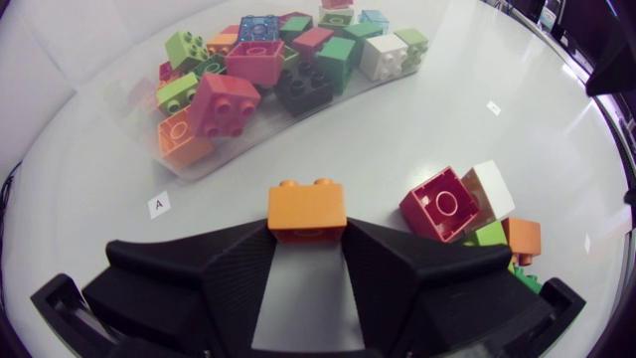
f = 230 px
Camera distance of the orange brick seen at (309, 207)?
~4 in
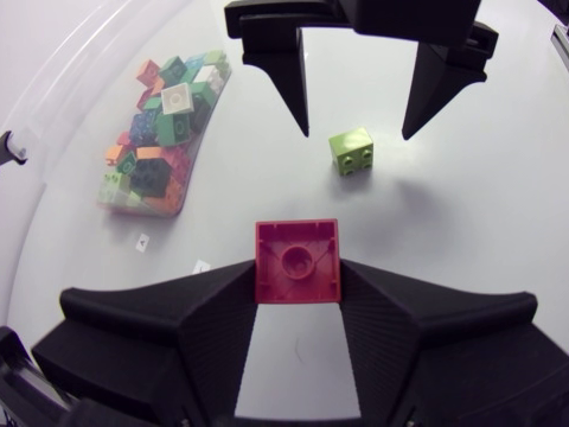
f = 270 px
Camera distance of the green brick seen at (353, 152)?
~8 in
